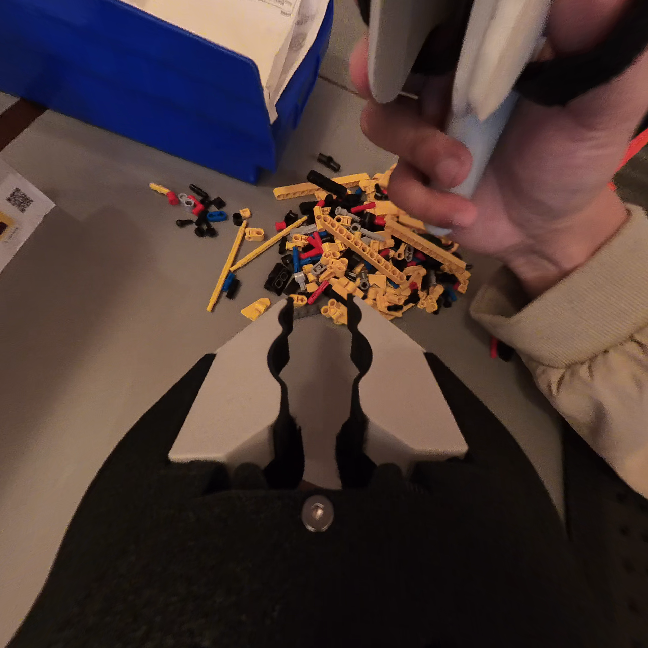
how far away is the point at (626,174) from the camera in this shot
A) 1850 millimetres
B) 1123 millimetres
A)
At what distance from the camera does the yellow connector near (334,310) appear?
A) 105 millimetres
B) 215 millimetres
C) 441 millimetres
B)
Figure out whether the point at (377,19) or the blue bin near (158,87) is nearer the camera.
A) the blue bin near (158,87)
B) the point at (377,19)
B)
Seen from the camera, which is farther off, the grey table near (105,333) or the point at (441,80)?
A) the grey table near (105,333)
B) the point at (441,80)
A)
How far would I have to move to get from the grey table near (105,333) to the blue bin near (158,87) in a straight line?
A) 169 millimetres
B) 427 millimetres
C) 269 millimetres
A)
Work out how far the point at (87,165) is from the camera's viewpoint.
A) 345 millimetres
B) 219 millimetres
B)
For the point at (12,180) and the point at (428,24), which is farther from the camera?
A) the point at (428,24)
B) the point at (12,180)
B)
